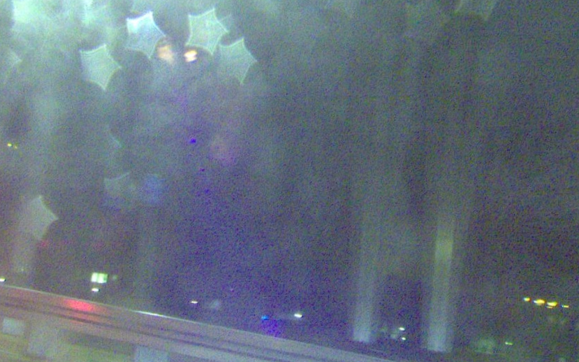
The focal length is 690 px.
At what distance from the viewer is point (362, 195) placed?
18359 millimetres

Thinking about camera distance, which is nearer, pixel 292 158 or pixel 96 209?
pixel 96 209

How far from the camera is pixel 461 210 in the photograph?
740 inches

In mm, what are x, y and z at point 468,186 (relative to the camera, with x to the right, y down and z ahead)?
(4714, 170, 18954)

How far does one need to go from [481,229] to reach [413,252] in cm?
3763

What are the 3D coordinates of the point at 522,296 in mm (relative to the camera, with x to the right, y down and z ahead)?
(17676, 8611, 54193)

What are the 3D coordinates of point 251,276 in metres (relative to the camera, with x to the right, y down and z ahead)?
(-3.01, 7.14, 53.07)

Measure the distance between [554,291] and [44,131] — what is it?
5254 centimetres

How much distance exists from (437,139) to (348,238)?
136 inches

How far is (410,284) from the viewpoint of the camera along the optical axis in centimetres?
1971

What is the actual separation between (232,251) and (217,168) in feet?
20.4

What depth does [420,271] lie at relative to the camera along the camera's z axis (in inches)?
755

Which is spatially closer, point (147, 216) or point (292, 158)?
point (147, 216)

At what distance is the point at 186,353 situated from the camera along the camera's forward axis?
6.11m

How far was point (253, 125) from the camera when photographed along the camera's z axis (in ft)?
254

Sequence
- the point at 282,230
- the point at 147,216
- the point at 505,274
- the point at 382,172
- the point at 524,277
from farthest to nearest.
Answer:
the point at 282,230
the point at 505,274
the point at 524,277
the point at 382,172
the point at 147,216

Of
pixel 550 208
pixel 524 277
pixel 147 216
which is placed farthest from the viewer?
pixel 550 208

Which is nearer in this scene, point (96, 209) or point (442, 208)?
point (442, 208)

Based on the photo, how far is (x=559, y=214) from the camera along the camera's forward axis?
67.9m

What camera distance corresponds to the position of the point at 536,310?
55948 mm

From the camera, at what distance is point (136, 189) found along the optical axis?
42.7ft

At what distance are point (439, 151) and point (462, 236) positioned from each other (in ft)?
7.47

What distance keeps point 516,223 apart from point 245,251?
21890 mm
